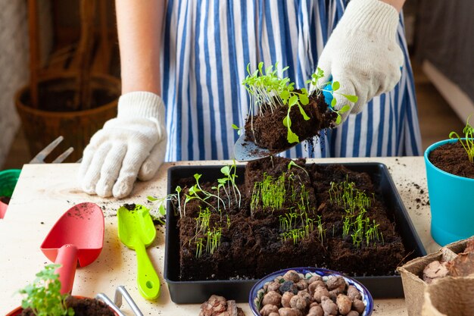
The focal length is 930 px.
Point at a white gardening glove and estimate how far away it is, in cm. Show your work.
Position in the image: (126, 147)
Edges: (95, 193), (159, 97)
Span in pixels = sqrt((159 - 95)**2 + (193 - 97)**2) = 115 px
Real span ~ 18.7 cm
Distance = focal length * real span / span in pixels = 930 * 18.7 / 115 = 151.2 cm
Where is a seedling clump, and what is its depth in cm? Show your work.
Position in the image: (287, 95)
Edges: (247, 91), (355, 101)
Span in pixels = sqrt((355 - 247)**2 + (101 - 91)**2) = 108 px
Real span ~ 16.0 cm
Distance = focal length * real span / span in pixels = 930 * 16.0 / 108 = 137.8 cm
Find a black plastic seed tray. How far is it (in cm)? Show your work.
Position in the image: (246, 286)
Edges: (164, 256), (414, 229)
Span in pixels = sqrt((414 - 164)**2 + (256 - 229)**2) = 251 px
Real span ~ 34.5 cm
Distance = focal length * real span / span in pixels = 930 * 34.5 / 251 = 127.8 cm
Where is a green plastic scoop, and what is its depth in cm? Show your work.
Position in the image: (138, 242)
Edges: (131, 208), (152, 298)
Span in pixels = sqrt((152 - 131)**2 + (298 - 208)**2) = 92 px
Real span ~ 13.6 cm
Distance = focal length * real span / span in pixels = 930 * 13.6 / 92 = 137.5 cm
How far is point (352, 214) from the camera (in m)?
1.33
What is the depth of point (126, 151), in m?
1.50
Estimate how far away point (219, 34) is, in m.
1.64
